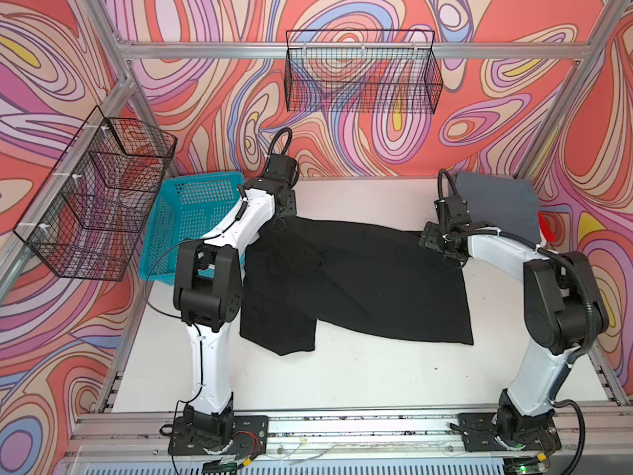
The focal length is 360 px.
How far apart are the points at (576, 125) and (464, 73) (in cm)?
35.9
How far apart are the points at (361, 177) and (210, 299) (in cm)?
84.1
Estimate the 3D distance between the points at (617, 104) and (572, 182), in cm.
23.8
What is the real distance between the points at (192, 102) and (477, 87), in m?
0.84
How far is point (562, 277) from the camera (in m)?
0.56
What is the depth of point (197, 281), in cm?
55.2
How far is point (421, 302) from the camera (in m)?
0.84
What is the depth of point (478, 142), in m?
1.18
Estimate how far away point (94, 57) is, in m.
0.86
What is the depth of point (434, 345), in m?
0.87
